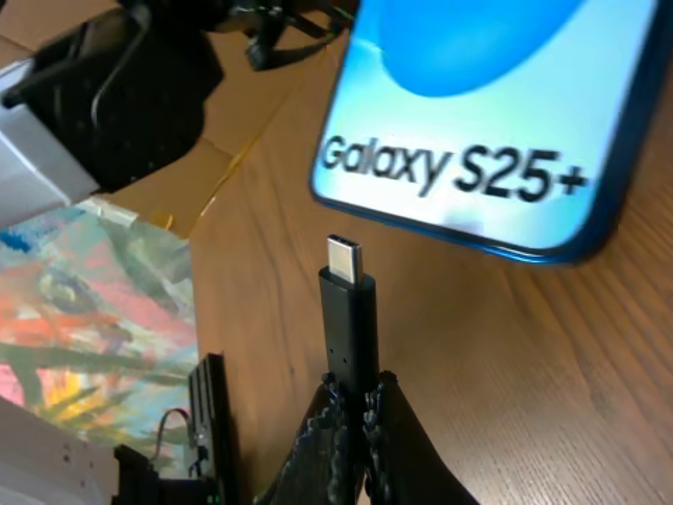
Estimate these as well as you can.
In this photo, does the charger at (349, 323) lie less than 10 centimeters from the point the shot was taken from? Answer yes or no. Yes.
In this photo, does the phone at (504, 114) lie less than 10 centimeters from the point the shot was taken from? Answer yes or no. Yes.
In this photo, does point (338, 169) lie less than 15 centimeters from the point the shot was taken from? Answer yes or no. Yes.
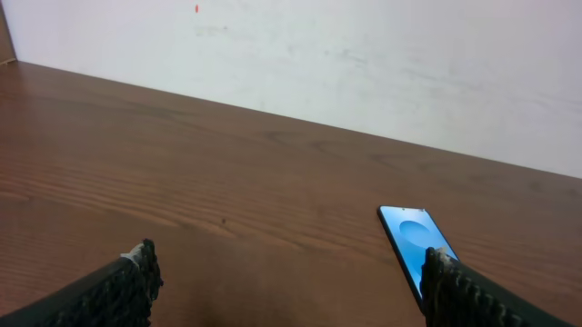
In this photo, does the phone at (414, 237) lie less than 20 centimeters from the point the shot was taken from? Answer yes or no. No.
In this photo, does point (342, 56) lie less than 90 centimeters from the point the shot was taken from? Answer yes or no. Yes.
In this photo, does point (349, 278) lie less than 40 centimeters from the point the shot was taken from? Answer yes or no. Yes.
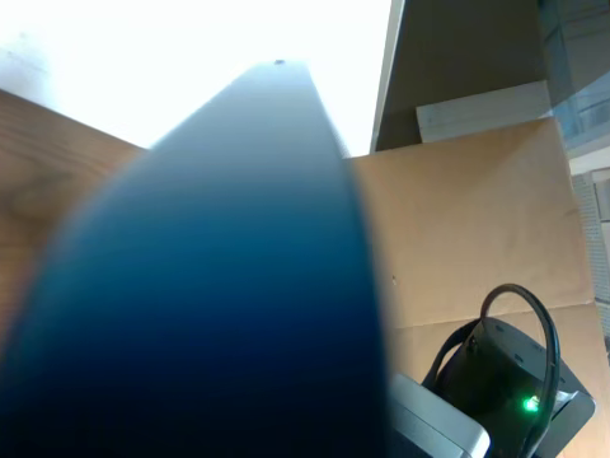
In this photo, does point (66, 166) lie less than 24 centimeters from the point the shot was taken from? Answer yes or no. No.
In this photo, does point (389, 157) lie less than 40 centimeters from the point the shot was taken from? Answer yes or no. No.
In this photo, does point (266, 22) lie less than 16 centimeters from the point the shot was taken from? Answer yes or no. No.
